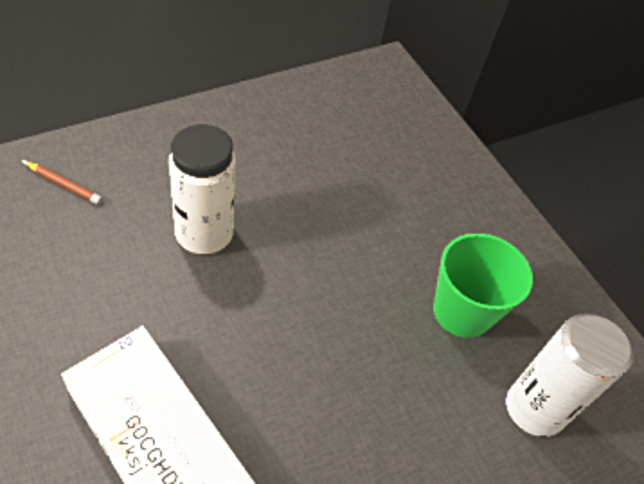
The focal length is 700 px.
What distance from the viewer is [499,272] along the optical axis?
694 millimetres

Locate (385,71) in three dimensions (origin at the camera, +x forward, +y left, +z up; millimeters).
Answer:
(914, -81, 221)

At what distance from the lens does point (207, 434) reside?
1.874 feet

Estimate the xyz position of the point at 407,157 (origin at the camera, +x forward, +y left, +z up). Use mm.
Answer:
(829, -98, 99)

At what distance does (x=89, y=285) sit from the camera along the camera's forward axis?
67.8cm

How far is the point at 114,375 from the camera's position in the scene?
589 millimetres

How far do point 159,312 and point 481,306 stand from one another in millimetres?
299

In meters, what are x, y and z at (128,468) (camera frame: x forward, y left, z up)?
(0.546, 0.155, -0.181)

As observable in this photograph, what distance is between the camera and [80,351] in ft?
2.09

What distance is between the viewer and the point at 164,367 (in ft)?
1.97

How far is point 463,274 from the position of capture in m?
0.71

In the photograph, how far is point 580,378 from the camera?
1.821 ft

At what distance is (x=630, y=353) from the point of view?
55.4 cm

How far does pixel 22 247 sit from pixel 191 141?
8.92 inches

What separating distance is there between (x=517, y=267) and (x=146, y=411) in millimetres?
360
